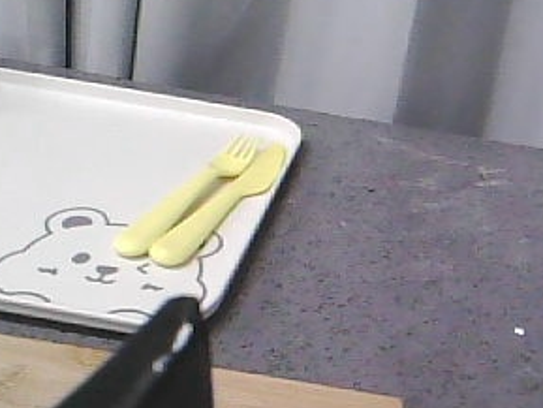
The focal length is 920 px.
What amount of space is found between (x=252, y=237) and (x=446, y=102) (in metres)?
0.268

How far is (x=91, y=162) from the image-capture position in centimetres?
63.9

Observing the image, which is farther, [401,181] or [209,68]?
[209,68]

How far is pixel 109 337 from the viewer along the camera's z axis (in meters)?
0.488

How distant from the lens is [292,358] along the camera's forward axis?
1.582 ft

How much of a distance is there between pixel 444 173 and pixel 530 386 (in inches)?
8.96

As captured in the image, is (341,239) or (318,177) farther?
(318,177)

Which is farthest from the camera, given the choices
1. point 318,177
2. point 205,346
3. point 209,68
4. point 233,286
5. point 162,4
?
point 209,68

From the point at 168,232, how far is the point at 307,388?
0.158 meters

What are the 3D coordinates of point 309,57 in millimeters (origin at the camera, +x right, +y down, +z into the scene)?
(31, -124, 780)

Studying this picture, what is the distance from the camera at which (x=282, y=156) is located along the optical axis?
2.142 ft

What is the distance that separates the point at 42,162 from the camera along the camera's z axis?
63.4 centimetres

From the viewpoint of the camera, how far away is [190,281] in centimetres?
52.7

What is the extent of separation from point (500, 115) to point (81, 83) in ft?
1.105

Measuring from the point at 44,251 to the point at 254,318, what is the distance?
0.127m

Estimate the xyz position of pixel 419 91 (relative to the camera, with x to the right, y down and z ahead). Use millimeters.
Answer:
(121, -92, 749)

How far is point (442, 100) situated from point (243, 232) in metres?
0.264

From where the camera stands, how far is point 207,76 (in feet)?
2.627

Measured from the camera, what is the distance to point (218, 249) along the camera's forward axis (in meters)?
0.553

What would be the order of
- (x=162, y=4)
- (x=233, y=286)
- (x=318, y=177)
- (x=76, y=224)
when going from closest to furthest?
(x=233, y=286), (x=76, y=224), (x=318, y=177), (x=162, y=4)

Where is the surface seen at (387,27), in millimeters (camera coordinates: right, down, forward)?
(92, -141, 726)

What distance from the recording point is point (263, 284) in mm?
536
